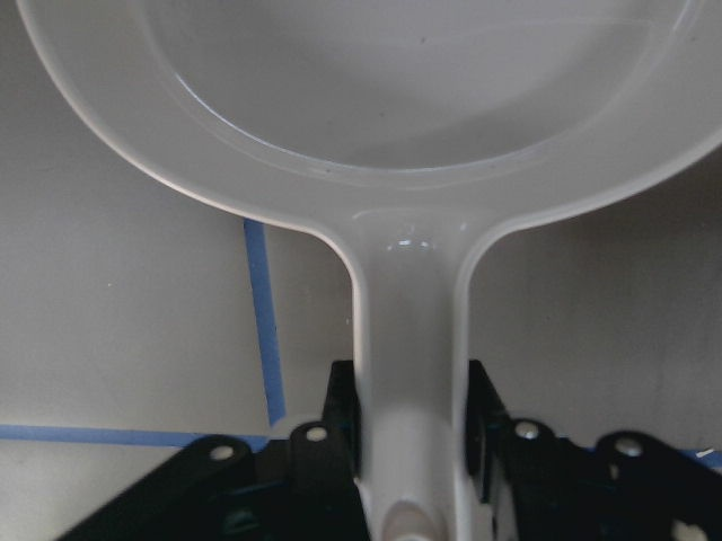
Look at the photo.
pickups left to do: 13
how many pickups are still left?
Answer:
13 pickups
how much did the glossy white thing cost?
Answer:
i can't tell its price from a photo.
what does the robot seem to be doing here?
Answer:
it seems to be picking up or moving a glossy white dish-like object by its handle.
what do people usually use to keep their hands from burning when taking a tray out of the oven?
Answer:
oven mitts
So how far is the spot at (419,67) from point (90,202)? In centimeters, please.
Answer:
about 16.9 cm
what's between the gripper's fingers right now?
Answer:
the handle of a glossy white object
